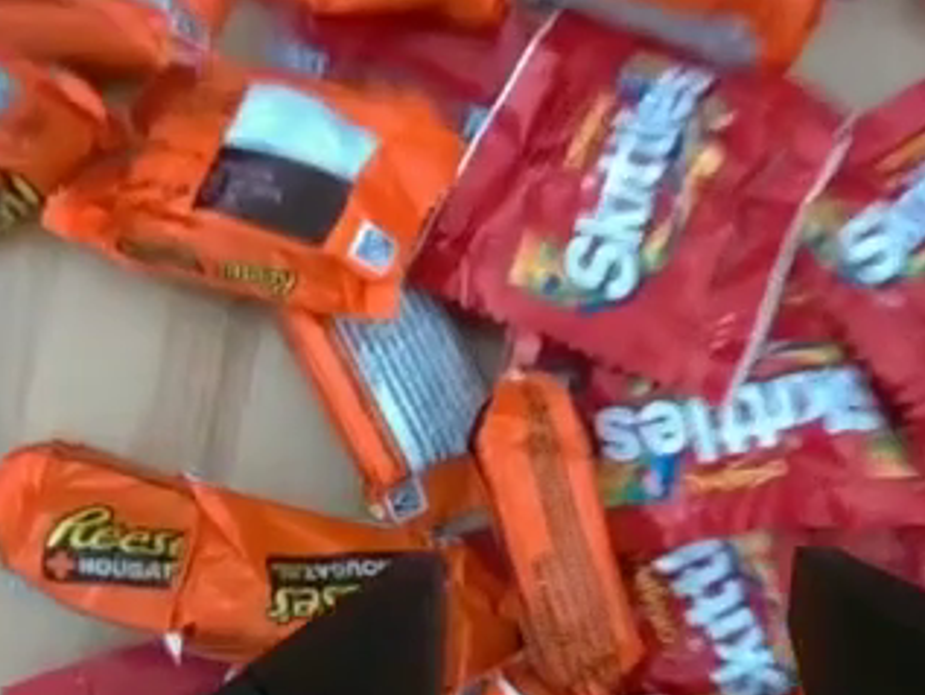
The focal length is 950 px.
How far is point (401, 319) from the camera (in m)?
0.19
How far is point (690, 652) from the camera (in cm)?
19.1
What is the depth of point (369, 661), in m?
0.08
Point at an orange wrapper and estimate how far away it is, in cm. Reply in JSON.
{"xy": [567, 541], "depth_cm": 18.0}
